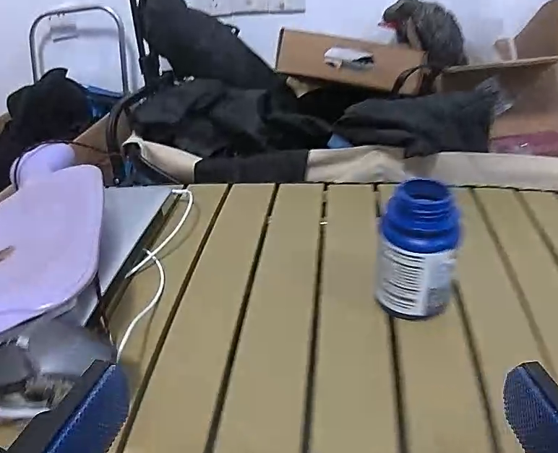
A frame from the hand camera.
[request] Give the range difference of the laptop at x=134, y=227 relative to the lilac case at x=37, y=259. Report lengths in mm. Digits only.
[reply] 108
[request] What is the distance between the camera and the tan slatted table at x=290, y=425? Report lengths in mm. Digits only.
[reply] 259
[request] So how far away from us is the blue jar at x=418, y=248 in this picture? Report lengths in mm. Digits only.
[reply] 295
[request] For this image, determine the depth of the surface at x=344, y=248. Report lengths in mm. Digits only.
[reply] 417
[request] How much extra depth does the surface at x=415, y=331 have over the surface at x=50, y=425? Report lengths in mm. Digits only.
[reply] 240
